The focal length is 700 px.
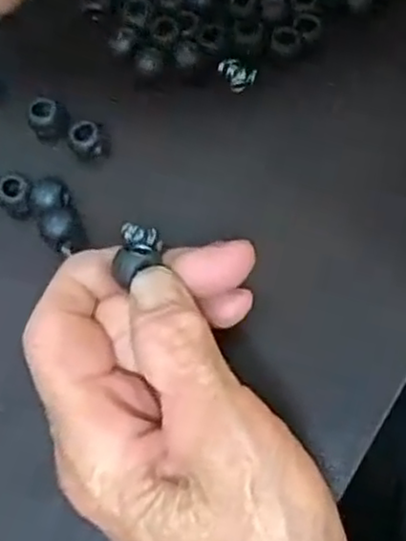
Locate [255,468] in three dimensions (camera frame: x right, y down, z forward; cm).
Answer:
(1.4, 5.1, 18.8)

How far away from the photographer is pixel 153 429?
20.7 centimetres

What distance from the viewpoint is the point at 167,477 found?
0.655ft

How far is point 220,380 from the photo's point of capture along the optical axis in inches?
7.75

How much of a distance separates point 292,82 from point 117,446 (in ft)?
0.554

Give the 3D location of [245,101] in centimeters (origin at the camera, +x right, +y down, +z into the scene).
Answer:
(1.8, -7.2, 29.3)

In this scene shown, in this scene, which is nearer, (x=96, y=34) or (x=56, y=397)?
(x=56, y=397)

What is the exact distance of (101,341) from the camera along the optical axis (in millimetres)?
219

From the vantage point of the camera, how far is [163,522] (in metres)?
0.192

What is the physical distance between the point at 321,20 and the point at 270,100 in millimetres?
42

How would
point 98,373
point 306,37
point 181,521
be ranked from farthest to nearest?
point 306,37 > point 98,373 > point 181,521

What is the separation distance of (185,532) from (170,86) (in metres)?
0.179

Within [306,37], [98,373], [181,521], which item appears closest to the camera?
[181,521]

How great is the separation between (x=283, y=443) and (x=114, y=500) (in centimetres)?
4.7

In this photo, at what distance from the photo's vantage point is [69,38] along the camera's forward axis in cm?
29.6

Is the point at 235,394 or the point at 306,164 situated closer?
the point at 235,394

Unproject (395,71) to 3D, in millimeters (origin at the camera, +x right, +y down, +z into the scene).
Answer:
(82, -86, 289)

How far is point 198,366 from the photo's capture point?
19.7 cm

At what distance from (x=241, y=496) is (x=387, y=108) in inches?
6.94

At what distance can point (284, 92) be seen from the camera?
29.2 centimetres

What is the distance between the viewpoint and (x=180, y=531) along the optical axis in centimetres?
19.0

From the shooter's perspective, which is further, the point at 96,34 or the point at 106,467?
the point at 96,34

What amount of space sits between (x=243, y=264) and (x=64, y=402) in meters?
0.069
